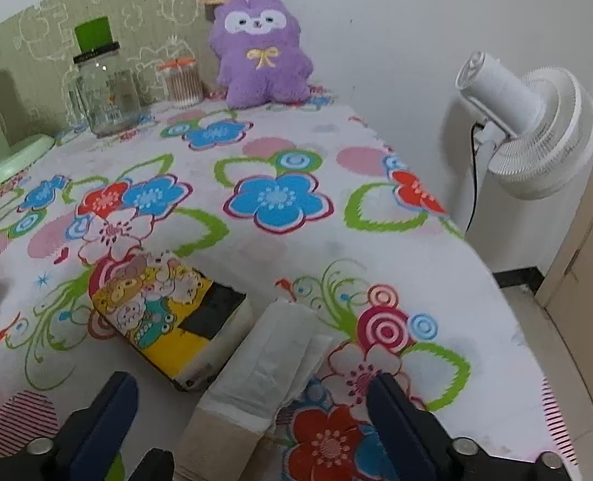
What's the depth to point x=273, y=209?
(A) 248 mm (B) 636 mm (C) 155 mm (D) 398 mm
(A)

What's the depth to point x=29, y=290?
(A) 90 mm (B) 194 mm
(B)

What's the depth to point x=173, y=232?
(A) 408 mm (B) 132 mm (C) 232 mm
(C)

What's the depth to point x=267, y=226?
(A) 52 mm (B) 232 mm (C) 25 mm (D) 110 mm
(B)

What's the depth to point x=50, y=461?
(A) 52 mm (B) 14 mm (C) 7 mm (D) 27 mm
(A)

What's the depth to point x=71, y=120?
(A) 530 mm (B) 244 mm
(A)

